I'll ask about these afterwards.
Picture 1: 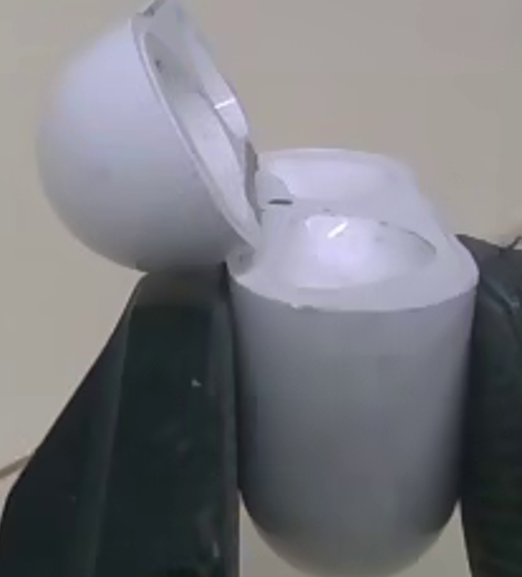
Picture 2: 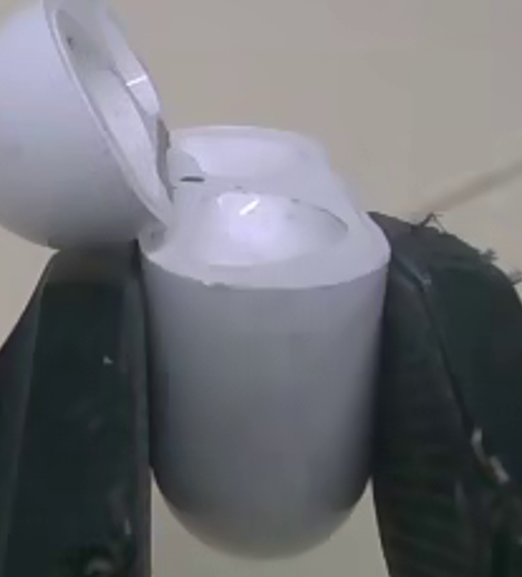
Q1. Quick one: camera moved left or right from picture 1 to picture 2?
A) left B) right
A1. B) right

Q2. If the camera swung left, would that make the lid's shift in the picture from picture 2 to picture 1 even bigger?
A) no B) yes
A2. B) yes

